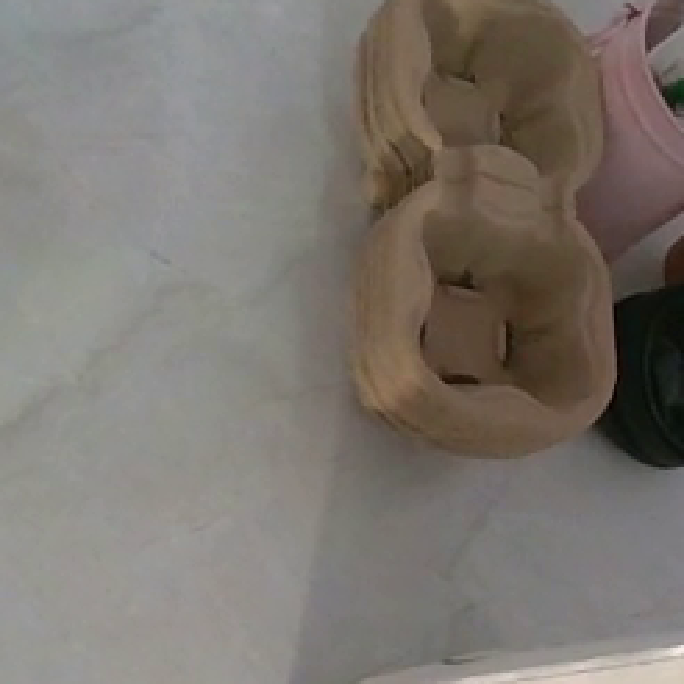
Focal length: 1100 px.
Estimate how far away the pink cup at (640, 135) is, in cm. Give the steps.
True size ≈ 9.4 cm
Opposite edges: (606, 32), (669, 219)
Size in the image = √((669 - 606)² + (219 - 32)²) = 197 px
Depth = focal length · true size / size in the image = 1100 · 9.4 / 197 = 52.5 cm
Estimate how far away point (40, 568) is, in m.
0.40
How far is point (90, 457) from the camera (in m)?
0.42
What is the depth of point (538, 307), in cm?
48.0
